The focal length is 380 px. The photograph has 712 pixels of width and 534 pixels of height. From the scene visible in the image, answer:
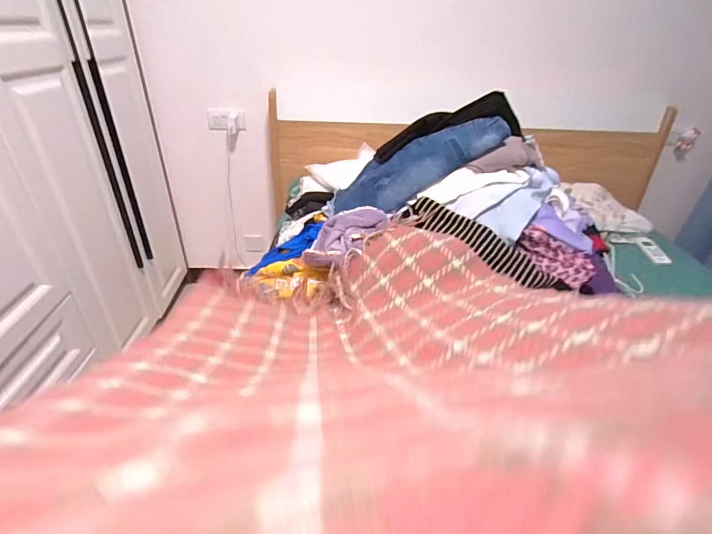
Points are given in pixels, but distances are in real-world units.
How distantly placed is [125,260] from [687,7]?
2.301 m

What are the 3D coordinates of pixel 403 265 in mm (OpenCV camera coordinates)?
(99, -3, 798)

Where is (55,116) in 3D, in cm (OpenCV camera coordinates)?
(-82.0, -41.1, 103.6)

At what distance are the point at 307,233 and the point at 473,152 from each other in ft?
1.602

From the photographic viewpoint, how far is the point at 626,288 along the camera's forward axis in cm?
101.9

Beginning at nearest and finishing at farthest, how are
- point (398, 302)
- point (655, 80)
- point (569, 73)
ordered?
point (398, 302) → point (655, 80) → point (569, 73)

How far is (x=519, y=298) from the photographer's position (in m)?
0.549

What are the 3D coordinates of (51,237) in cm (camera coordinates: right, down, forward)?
(-81.5, -7.9, 101.7)

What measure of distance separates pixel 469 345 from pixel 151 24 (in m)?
1.658

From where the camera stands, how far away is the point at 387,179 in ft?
3.333

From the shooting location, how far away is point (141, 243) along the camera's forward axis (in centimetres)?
144.5

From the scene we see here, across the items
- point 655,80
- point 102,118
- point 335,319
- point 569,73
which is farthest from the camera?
point 569,73

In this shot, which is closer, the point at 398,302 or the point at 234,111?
the point at 398,302

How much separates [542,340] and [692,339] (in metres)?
0.133

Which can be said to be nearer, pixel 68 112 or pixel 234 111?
pixel 68 112

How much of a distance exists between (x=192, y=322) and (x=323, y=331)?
0.247m

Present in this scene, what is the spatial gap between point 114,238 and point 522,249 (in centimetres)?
129.0

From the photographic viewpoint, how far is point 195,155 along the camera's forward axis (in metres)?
1.647

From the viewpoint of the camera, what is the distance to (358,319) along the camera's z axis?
761 millimetres

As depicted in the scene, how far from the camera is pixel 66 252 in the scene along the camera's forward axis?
3.522 feet

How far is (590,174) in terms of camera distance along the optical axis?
5.977 feet

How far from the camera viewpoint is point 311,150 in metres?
1.547

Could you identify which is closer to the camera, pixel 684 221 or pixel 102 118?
pixel 102 118
